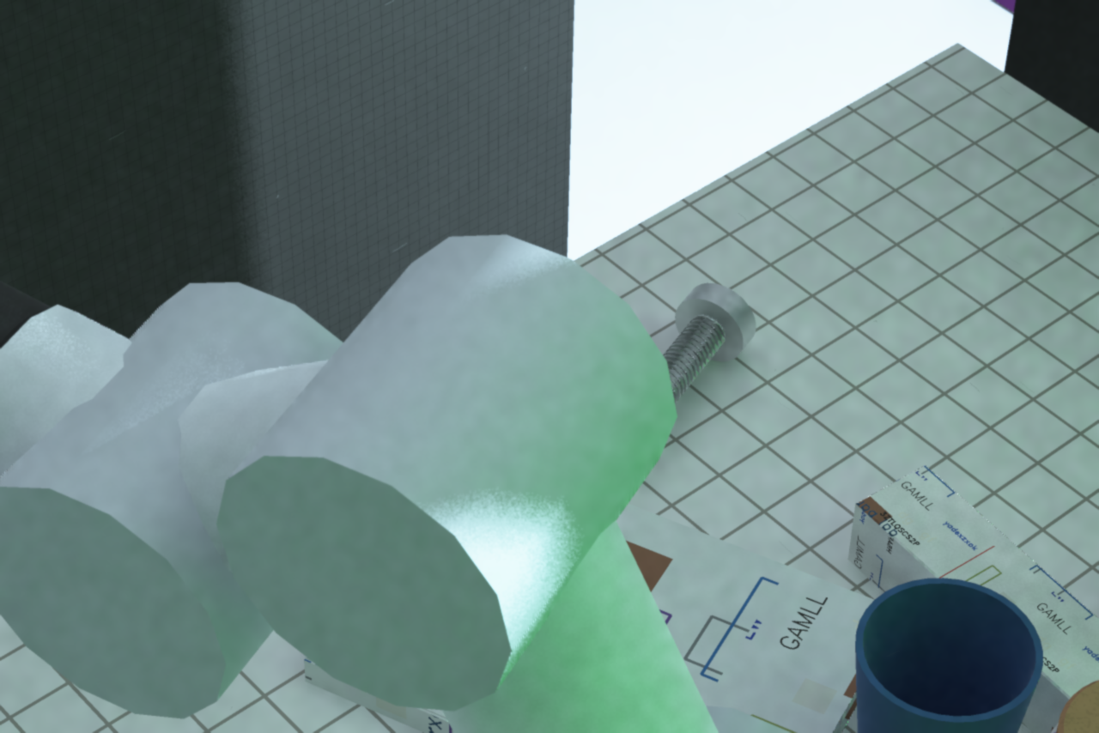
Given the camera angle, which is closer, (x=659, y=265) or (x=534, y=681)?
(x=534, y=681)

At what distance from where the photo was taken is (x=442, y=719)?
3.893 ft

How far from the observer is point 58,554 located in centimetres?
90.1

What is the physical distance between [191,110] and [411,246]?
261 millimetres

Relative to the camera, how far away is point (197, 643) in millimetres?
895

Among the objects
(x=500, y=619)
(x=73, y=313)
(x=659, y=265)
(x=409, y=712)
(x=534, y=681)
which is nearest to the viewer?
(x=500, y=619)

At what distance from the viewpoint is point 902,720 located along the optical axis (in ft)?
3.57

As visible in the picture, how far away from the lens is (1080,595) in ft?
4.14

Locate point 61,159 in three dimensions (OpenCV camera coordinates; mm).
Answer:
(-284, -121, 1617)

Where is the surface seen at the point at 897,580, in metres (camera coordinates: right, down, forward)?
(0.156, 0.096, 1.246)

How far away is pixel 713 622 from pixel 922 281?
10.65 inches

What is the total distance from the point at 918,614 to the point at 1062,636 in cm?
8.9

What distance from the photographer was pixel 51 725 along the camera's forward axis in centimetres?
119.9

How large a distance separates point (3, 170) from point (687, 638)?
1.886 feet

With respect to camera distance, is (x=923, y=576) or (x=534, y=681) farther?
(x=923, y=576)

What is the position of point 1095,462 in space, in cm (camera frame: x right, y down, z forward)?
(26.1, 4.6, 132.3)

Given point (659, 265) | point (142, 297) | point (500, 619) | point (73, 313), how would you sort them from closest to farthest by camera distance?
point (500, 619) < point (73, 313) < point (659, 265) < point (142, 297)

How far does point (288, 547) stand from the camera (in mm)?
836

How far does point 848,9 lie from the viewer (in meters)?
2.73

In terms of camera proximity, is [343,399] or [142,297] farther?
[142,297]

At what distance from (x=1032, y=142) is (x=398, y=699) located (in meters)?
0.74

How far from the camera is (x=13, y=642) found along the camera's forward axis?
1233 millimetres

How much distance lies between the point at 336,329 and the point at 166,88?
0.29m
